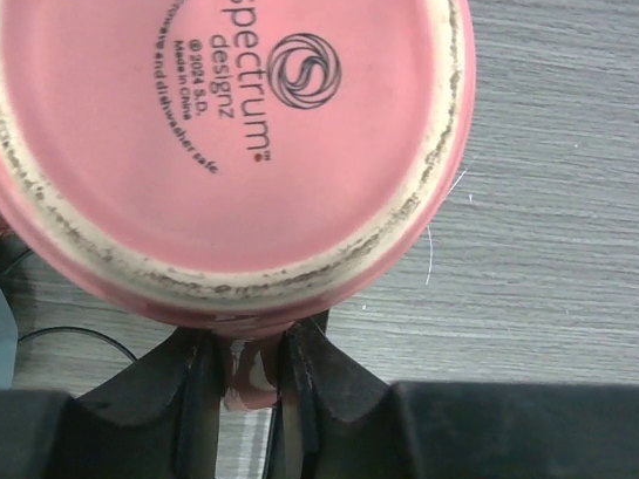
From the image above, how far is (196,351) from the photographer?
0.10m

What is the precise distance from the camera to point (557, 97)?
24.9 cm

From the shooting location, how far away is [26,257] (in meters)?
0.20

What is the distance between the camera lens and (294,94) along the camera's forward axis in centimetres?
8.8

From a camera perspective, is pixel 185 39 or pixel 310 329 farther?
pixel 310 329

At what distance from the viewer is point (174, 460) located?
0.251 feet

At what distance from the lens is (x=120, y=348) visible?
0.21m

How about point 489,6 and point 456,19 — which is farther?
point 489,6

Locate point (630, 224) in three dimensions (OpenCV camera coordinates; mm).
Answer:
(147, -7, 260)

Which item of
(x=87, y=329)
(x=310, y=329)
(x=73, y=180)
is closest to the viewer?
(x=73, y=180)

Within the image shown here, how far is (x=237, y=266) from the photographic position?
8.6cm

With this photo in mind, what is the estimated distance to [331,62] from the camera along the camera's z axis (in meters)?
0.09

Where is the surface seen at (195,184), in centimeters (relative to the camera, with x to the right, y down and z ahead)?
(-2.1, -0.9, 8.5)

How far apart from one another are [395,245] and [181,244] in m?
0.04

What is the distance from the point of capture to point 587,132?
0.25 metres

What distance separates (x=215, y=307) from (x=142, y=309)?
0.01m

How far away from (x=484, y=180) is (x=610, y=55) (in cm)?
8.3

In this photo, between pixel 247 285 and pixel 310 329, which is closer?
pixel 247 285

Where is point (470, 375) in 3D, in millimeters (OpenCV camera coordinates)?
(70, 64, 247)

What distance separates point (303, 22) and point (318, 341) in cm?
6.4

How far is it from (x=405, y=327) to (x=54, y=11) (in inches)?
7.75

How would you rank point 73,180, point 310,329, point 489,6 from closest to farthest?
point 73,180
point 310,329
point 489,6

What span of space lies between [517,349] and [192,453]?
198 mm
